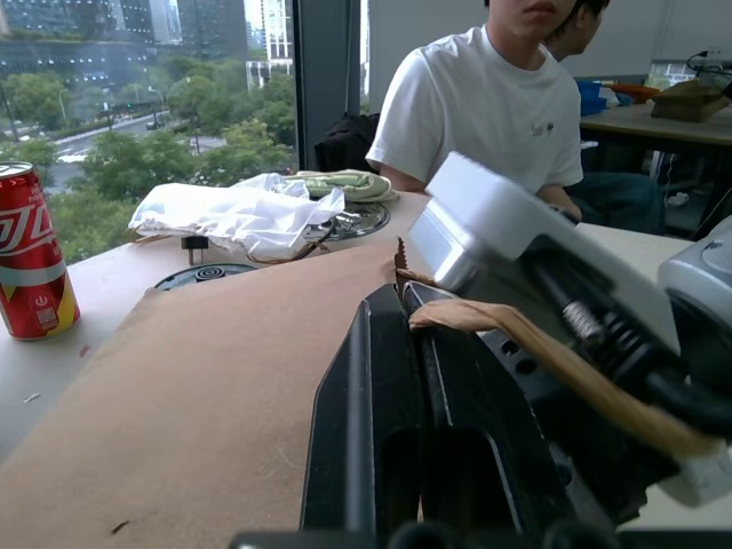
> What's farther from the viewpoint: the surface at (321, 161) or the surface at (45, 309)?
The surface at (321, 161)
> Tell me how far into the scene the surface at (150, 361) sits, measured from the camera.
~20.8 centimeters
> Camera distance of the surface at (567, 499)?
~6.2 centimeters
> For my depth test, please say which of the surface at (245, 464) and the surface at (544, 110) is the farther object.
The surface at (544, 110)
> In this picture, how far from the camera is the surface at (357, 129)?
~98.5 centimeters
